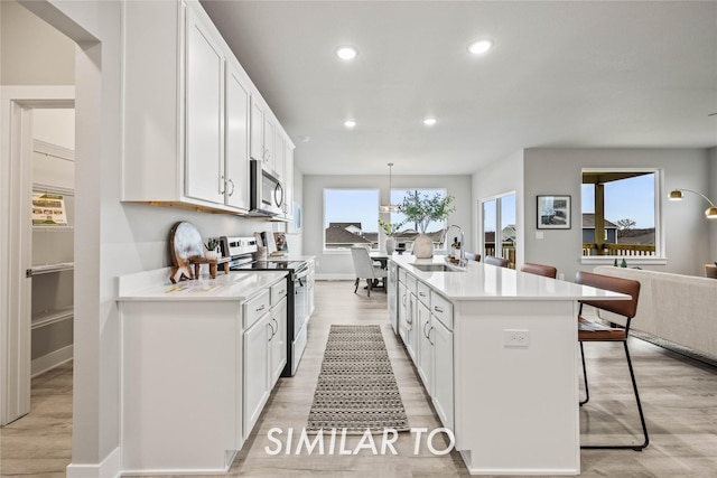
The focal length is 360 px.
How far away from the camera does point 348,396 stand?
7.87 feet

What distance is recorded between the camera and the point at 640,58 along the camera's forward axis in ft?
9.61

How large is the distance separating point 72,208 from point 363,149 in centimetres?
407

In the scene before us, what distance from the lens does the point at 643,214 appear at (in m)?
6.35

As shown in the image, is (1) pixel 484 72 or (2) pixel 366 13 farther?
(1) pixel 484 72

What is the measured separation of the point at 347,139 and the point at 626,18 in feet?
11.7

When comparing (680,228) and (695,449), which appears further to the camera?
(680,228)

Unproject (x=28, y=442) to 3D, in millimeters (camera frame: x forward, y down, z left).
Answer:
(1856, 1064, 1722)

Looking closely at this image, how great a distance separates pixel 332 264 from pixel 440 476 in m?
6.95

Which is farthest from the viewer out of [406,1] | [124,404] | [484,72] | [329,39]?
[484,72]

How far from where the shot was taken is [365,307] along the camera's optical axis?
5.36 metres

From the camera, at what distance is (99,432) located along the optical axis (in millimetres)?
1537

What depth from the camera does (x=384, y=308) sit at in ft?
17.4

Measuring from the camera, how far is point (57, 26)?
1456mm

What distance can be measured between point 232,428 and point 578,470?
160cm

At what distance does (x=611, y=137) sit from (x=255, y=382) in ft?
19.6

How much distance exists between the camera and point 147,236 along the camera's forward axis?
1925 millimetres

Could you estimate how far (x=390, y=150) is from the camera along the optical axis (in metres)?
6.04

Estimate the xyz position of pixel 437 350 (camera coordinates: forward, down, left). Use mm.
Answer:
(1979, 623, -439)

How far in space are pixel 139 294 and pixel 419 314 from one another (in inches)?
67.2

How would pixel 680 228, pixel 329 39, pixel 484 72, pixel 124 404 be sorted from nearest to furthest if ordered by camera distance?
pixel 124 404 → pixel 329 39 → pixel 484 72 → pixel 680 228

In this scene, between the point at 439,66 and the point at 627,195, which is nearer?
the point at 439,66

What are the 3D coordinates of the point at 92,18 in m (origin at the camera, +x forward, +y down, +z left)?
(1.51, -0.93, 1.13)
